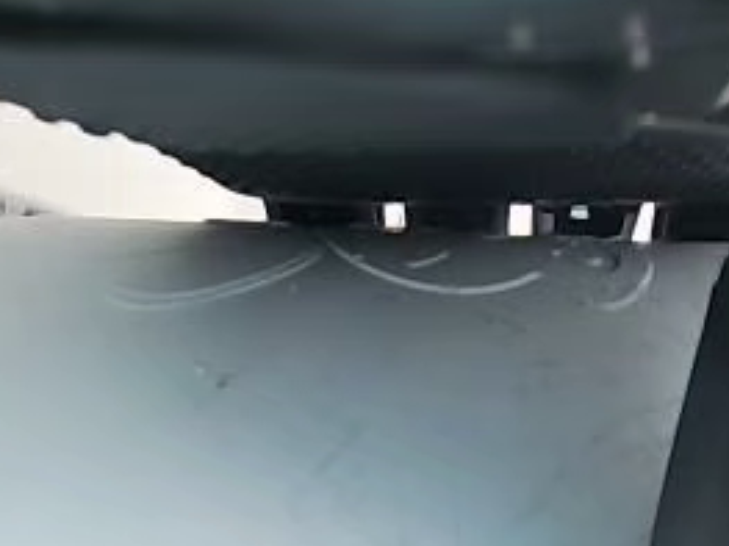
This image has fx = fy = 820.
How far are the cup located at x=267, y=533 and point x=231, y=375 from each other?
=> About 1.6 centimeters, straight-line.
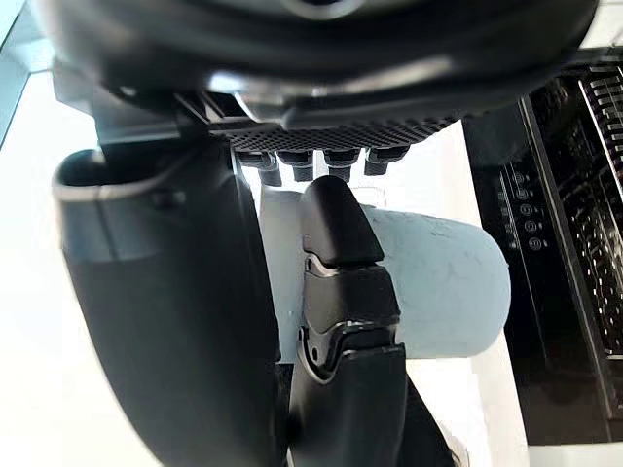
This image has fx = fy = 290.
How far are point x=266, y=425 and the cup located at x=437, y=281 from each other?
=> About 7.4 centimeters, straight-line.
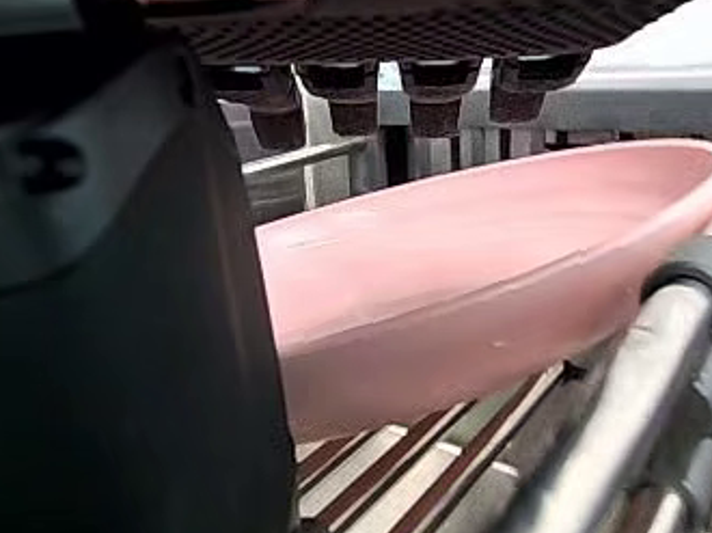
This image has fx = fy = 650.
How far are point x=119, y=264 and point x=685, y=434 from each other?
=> About 7.2 centimeters, straight-line.
